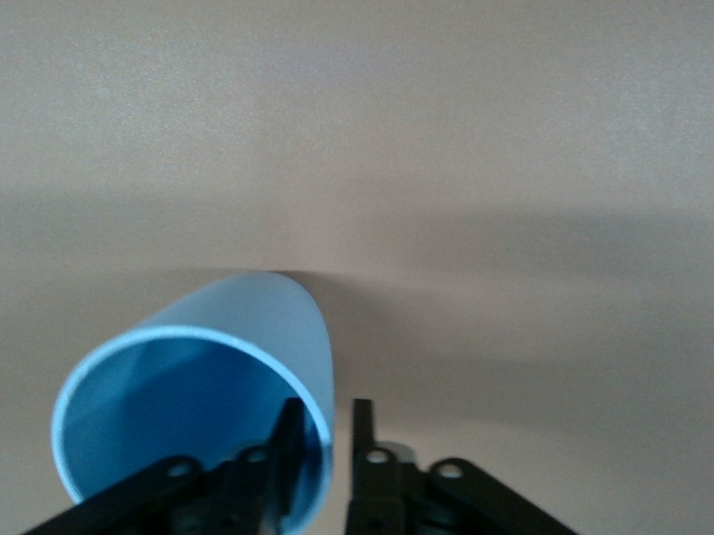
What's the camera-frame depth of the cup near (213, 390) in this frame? 191 mm, roughly.
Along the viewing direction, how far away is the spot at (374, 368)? Its depth is about 223 mm.
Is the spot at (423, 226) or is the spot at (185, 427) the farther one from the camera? The spot at (423, 226), I'd say.
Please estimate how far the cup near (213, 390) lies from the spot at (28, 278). My estimate is 123 mm.
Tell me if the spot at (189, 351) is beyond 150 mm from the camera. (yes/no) yes
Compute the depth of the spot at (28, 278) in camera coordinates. About 223 mm.
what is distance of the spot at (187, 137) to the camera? The spot at (187, 137) sits about 201 mm away.
